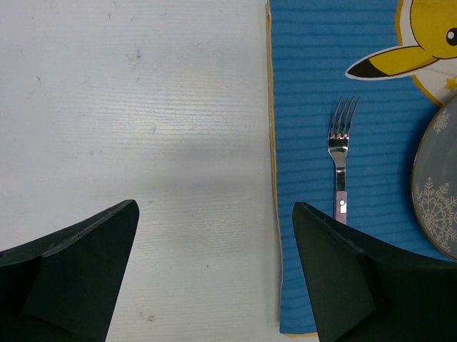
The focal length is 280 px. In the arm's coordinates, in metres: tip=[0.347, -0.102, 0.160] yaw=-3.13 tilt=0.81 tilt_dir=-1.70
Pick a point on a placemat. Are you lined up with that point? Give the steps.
Placemat: at (307, 106)
Where the gripper would land if lowered vertically: (200, 181)
Error right in the picture ≈ 0.109 m
Error up in the picture ≈ 0.078 m
Picture right, in the arm's axes = (cos(yaw), sin(yaw)) = (cos(-3.13), sin(-3.13)) = (-1.000, -0.012)
Picture up, in the arm's axes = (-sin(yaw), cos(yaw)) = (0.012, -1.000)
Move = error right × picture right + error up × picture up = 0.109 × (-1.000, -0.012) + 0.078 × (0.012, -1.000) = (-0.108, -0.079) m
Target = tip + move = (0.347, -0.102) + (-0.108, -0.079) = (0.239, -0.181) m
Length of the move = √((-0.108)² + (-0.079)²) = 0.134 m
Lined up (within 0.02 m)? 0.134 ≥ 0.02, so no
